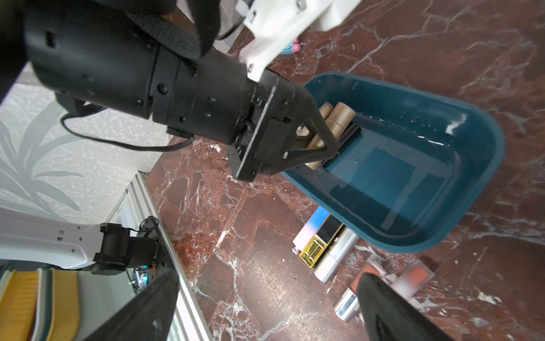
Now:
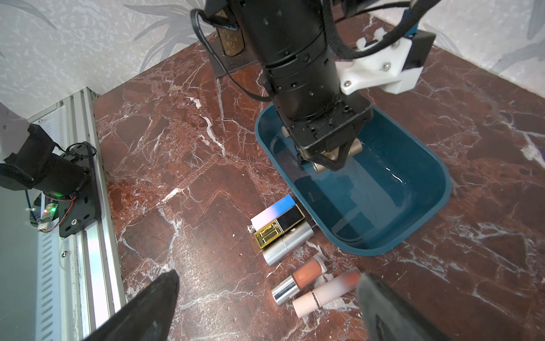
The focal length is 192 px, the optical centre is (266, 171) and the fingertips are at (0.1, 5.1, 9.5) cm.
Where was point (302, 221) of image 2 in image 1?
[343, 227]
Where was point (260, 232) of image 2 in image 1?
[305, 251]
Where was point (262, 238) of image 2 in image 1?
[309, 256]
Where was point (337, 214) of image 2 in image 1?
[381, 208]
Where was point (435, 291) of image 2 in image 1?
[537, 263]
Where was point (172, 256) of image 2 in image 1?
[238, 294]
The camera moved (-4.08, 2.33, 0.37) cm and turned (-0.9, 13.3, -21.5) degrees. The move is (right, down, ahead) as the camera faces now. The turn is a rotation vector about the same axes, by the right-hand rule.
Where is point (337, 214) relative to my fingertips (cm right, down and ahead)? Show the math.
Same point in image 1: (381, 208)
Lens distortion: small
Corrected for the turn = (381, 208) rotated by (0.9, -13.3, 21.5) degrees = (309, 230)
Shift in x = 309 - 337 = -28 px
Pixels from centre = 309 - 266 = 43 px
Depth = (focal length · move right - pixels from centre · move ahead) / shift = (192 · (-4.08) - 43 · 0.37) / (-28) = (-783.36 - 15.91) / (-28) = -799.27 / (-28) = 28.5 cm
Right of the camera ≈ 10.6 cm
Down from the camera ≈ 6.0 cm
Offset = (right, down, depth) - fingertips = (10.6, 6.0, 28.5) - (0.1, 5.1, 9.5) = (10.5, 0.9, 19.0) cm
Is that point where the fingertips would close? no
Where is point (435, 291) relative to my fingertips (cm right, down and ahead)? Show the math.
Same point in image 1: (537, 263)
Lens distortion: small
Corrected for the turn = (537, 263) rotated by (0.9, -13.3, 21.5) degrees = (398, 306)
Shift in x = 398 - 435 = -37 px
Pixels from centre = 398 - 266 = 132 px
Depth = (focal length · move right - pixels from centre · move ahead) / shift = (192 · (-4.08) - 132 · 0.37) / (-37) = (-783.36 - 48.84) / (-37) = -832.2 / (-37) = 22.5 cm
Right of the camera ≈ 20.0 cm
Down from the camera ≈ 13.2 cm
Offset = (right, down, depth) - fingertips = (20.0, 13.2, 22.5) - (0.1, 5.1, 9.5) = (19.9, 8.1, 13.0) cm
Is that point where the fingertips would close? no
